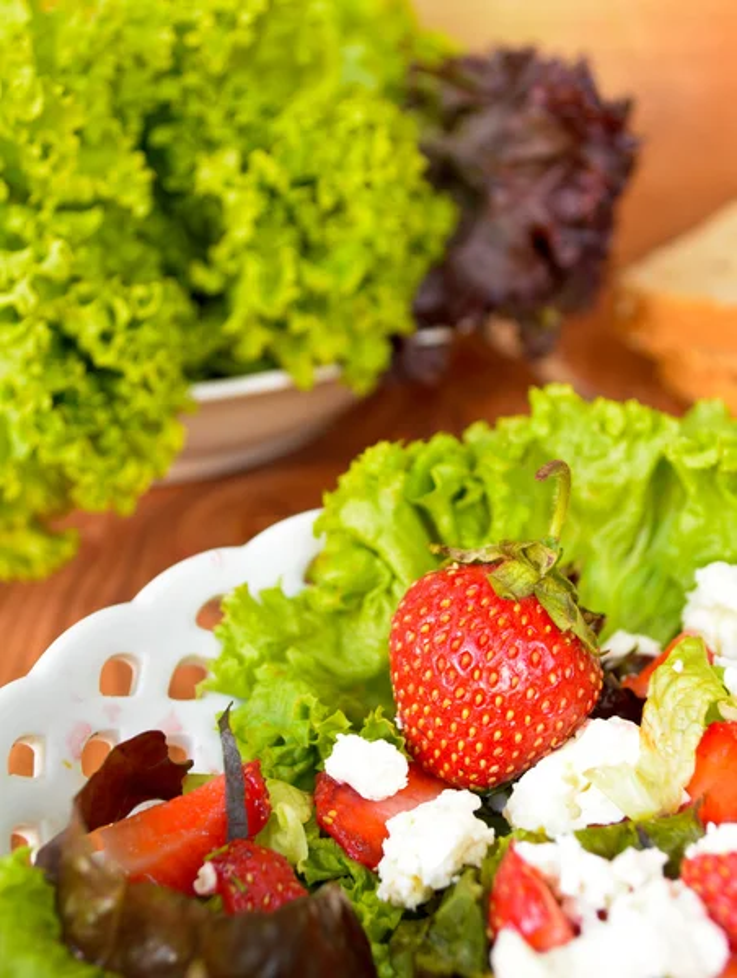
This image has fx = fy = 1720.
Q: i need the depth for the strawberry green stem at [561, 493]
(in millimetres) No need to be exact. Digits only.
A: 293
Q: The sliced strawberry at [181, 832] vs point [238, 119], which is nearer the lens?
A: sliced strawberry at [181, 832]
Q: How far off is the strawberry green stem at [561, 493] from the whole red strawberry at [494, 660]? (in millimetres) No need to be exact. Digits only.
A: 32
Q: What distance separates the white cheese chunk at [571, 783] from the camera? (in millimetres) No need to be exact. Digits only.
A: 280
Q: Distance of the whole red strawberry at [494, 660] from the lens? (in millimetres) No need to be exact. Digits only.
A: 283
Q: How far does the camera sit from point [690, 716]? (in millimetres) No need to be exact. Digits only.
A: 280
